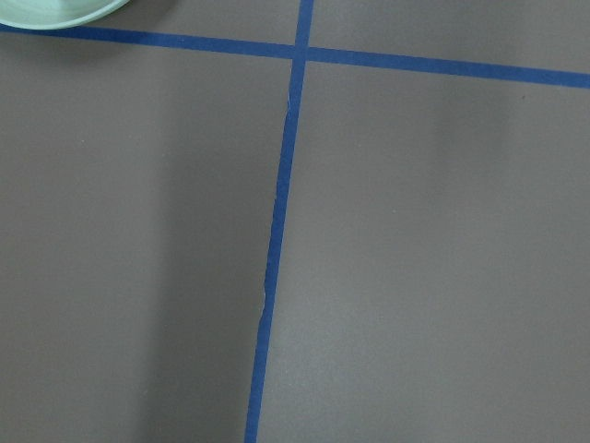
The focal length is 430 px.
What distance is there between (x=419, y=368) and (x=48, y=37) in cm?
39.5

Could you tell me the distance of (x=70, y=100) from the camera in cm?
34.3

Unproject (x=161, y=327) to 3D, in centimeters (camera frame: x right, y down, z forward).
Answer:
(-10.9, 8.8, 34.8)

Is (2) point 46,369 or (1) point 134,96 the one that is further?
(2) point 46,369

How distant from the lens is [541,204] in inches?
12.21

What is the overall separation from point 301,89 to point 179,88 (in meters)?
0.096

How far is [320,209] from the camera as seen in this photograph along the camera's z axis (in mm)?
328

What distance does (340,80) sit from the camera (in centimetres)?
31.9

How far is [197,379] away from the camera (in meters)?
0.348

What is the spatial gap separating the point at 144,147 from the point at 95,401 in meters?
0.218

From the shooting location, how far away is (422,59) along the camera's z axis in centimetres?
31.2

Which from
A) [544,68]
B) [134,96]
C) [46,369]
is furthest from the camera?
[46,369]

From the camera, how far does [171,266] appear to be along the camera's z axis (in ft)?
1.128

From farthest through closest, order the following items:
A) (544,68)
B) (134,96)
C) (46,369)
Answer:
(46,369) → (134,96) → (544,68)

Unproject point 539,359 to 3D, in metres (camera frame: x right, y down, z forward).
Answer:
(0.184, 0.105, 0.318)

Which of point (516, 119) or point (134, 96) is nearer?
point (516, 119)

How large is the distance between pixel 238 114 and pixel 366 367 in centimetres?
22.1

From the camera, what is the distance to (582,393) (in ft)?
1.039

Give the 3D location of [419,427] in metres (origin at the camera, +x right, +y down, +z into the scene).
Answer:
(0.097, 0.162, 0.332)

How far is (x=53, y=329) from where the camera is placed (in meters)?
0.359

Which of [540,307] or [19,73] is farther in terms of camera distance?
[19,73]

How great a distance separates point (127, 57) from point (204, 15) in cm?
6.9

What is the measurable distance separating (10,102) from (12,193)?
74mm
